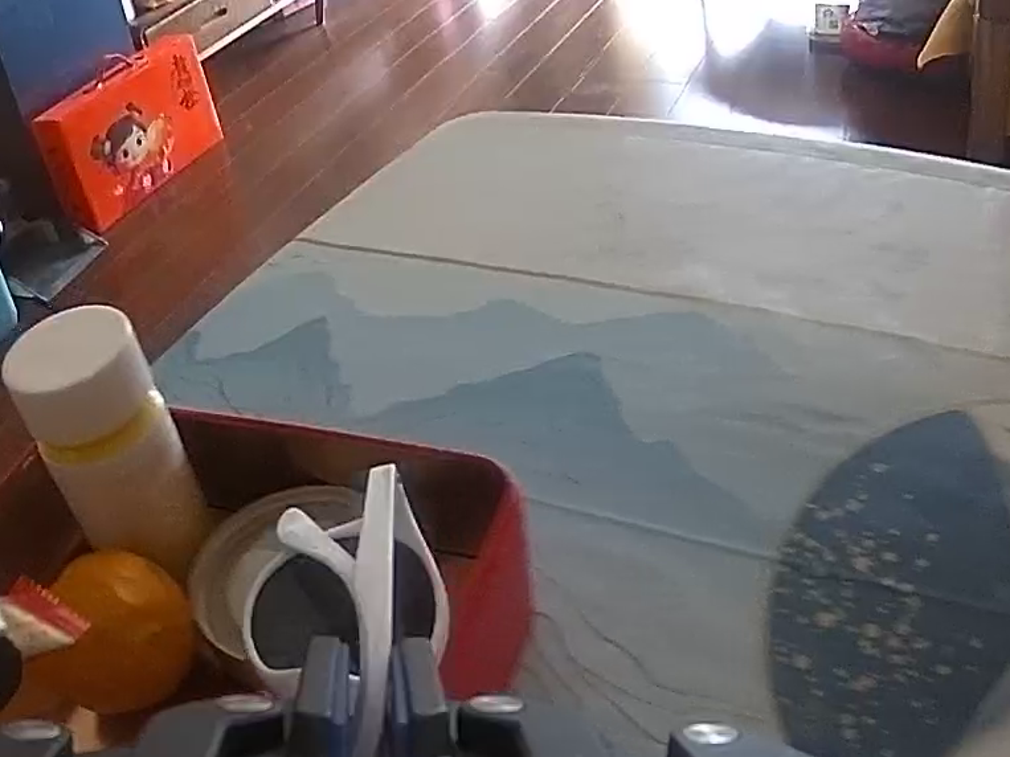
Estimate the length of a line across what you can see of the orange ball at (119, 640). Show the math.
Actual size ≈ 5.1 cm
Edges: (110, 713), (130, 553)
Apparent size = √((130 − 110)² + (713 − 553)²) = 161 px
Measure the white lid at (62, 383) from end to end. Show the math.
Actual size ≈ 4.3 cm
Edges: (18, 406), (140, 345)
Apparent size = √((140 − 18)² + (406 − 345)²) = 136 px
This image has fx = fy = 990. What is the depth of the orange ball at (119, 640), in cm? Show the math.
Distance = focal length × actual size ÷ apparent size = 990 × 5.1 ÷ 161 = 31.4 cm
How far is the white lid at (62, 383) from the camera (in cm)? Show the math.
Distance = focal length × actual size ÷ apparent size = 990 × 4.3 ÷ 136 = 31.3 cm
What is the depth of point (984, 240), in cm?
43.5
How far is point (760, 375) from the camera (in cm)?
39.7
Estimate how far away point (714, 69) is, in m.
2.43
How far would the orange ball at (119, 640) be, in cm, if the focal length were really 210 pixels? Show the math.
Distance = focal length × actual size ÷ apparent size = 210 × 5.1 ÷ 161 = 6.7 cm
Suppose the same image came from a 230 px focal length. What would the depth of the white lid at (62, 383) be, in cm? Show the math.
Distance = focal length × actual size ÷ apparent size = 230 × 4.3 ÷ 136 = 7.3 cm
